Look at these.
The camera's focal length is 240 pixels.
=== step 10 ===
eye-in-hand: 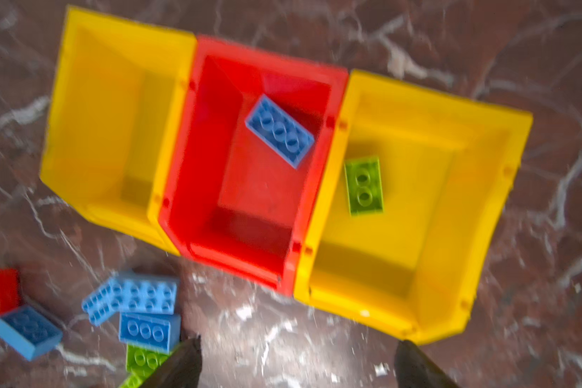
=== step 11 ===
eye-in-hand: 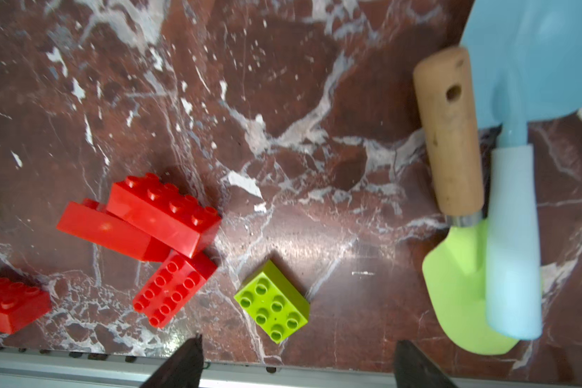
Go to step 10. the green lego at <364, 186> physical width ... 1.2 inches.
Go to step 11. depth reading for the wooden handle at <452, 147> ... 4.7 inches.
